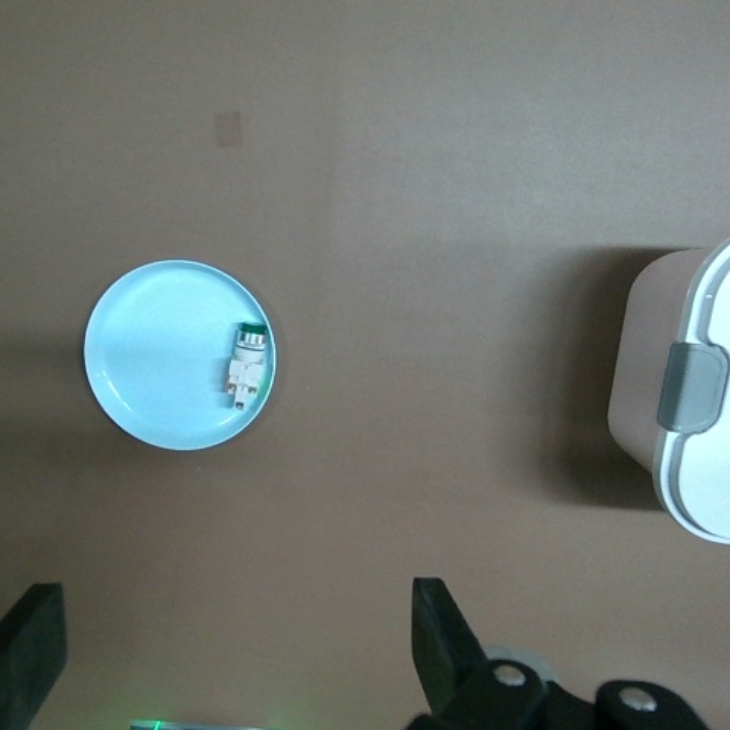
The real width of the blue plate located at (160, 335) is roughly 185 millimeters.
